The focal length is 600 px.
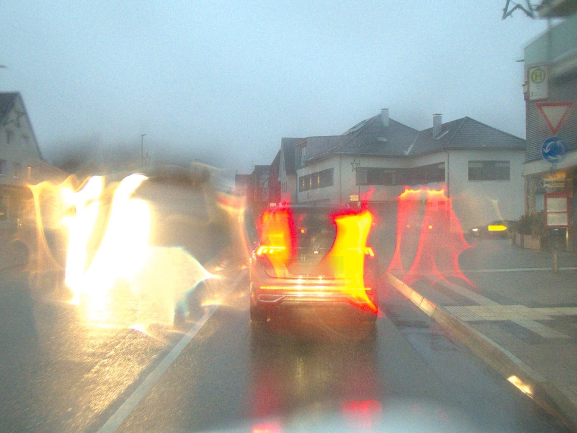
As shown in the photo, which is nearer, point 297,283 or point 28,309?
point 297,283

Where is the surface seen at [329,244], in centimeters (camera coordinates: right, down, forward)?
(53, 35, 776)

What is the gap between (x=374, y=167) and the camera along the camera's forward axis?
60336 millimetres

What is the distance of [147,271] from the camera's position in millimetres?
15190

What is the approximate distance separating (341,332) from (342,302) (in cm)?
37

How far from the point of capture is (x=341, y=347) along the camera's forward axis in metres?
7.14

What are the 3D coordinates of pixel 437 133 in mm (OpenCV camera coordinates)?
(14691, -7841, 59029)

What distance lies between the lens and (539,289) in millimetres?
10324

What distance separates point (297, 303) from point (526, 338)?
2724 mm

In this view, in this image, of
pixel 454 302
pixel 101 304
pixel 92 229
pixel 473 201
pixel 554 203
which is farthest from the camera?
pixel 473 201

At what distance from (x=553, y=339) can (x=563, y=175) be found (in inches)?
752

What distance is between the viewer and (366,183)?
60339 mm

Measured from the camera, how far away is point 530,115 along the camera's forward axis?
1350 cm

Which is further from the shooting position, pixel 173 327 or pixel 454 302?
pixel 454 302

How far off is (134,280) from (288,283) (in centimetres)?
592

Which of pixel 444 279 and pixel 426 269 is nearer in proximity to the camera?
pixel 444 279

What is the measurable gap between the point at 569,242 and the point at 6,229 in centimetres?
5068

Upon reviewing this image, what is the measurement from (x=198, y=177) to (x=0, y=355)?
31.1 ft

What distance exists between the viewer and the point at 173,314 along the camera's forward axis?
361 inches

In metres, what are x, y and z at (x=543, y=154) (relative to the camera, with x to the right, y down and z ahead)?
(5.77, -1.33, 13.46)

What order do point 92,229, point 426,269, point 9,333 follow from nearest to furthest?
point 9,333 < point 426,269 < point 92,229

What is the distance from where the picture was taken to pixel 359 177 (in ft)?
197

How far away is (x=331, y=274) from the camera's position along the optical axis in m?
7.72
